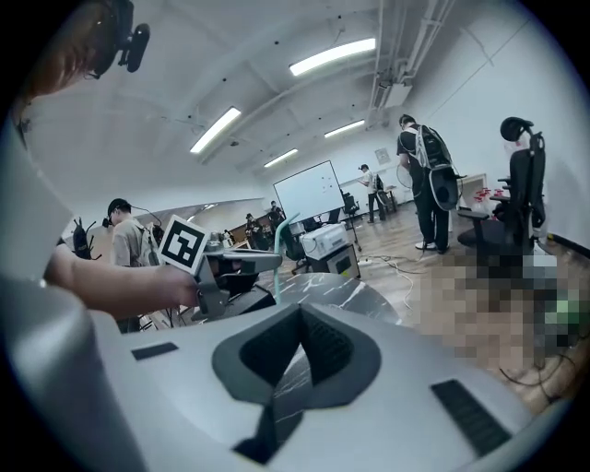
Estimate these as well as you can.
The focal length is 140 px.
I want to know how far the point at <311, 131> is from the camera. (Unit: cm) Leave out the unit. 390.4
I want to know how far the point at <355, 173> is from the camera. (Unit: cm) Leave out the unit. 471.0
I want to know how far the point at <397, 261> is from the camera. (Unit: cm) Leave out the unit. 162.7
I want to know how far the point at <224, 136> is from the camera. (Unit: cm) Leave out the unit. 275.0
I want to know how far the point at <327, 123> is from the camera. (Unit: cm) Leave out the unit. 369.5
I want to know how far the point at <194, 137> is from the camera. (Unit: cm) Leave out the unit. 241.3
